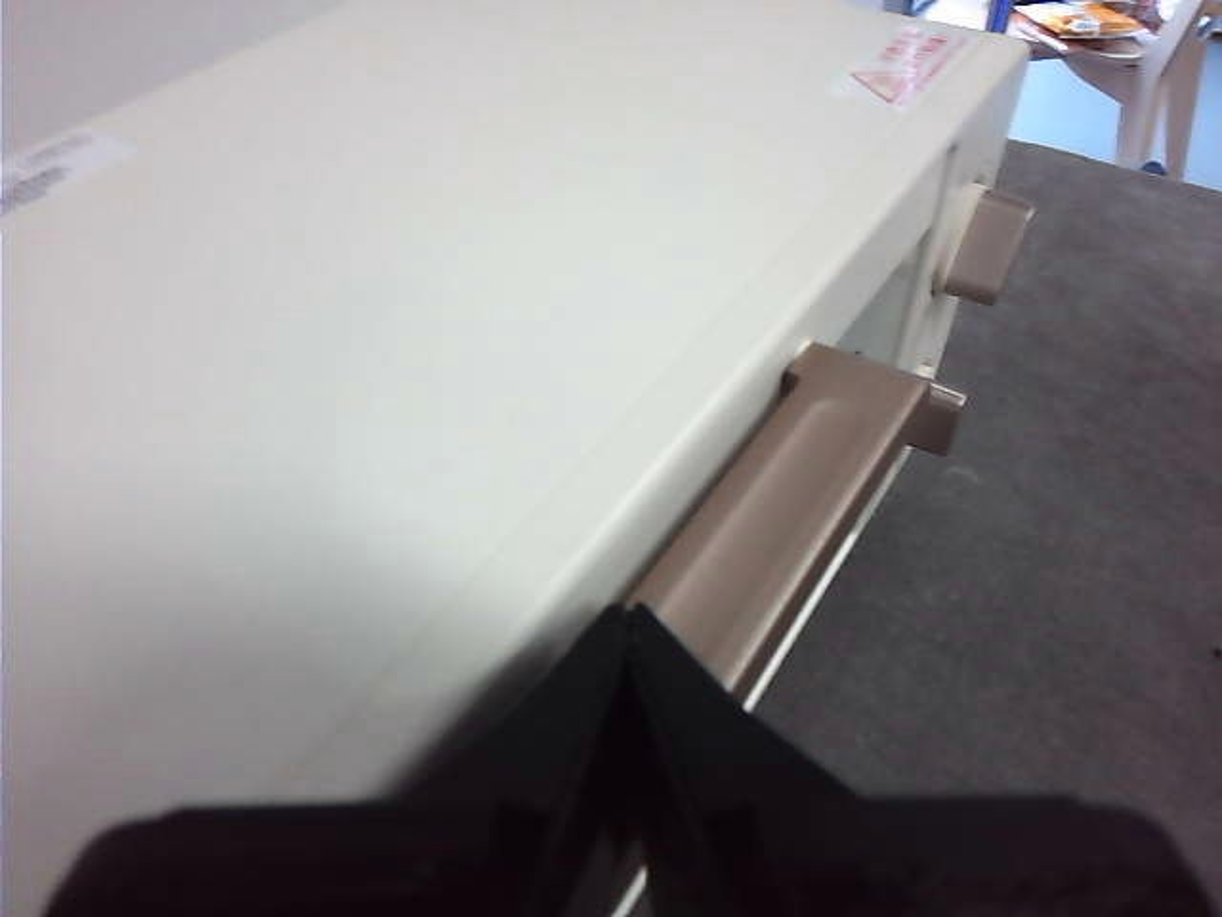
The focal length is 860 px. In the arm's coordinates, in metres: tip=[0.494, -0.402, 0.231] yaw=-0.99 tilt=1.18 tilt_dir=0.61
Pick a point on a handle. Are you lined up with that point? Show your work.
Handle: pixel (793, 518)
Spot straight below the gripper: (632, 667)
Gap right in the picture ~ 0.029 m
Gap up in the picture ~ 0.036 m
Picture right, in the arm's axes = (cos(yaw), sin(yaw)) = (cos(-0.99), sin(-0.99)) = (0.549, -0.836)
Picture up, in the arm's axes = (-sin(yaw), cos(yaw)) = (0.836, 0.549)
Move = gap right * picture right + gap up * picture up = 0.029 * (0.549, -0.836) + 0.036 * (0.836, 0.549) = (0.046, -0.004) m
Target = tip + move = (0.494, -0.402) + (0.046, -0.004) = (0.540, -0.406) m
Length of the move = sqrt(0.046**2 + (-0.004)**2) = 0.046 m
Lined up (within 0.02 m)? 0.046 >= 0.02, so no
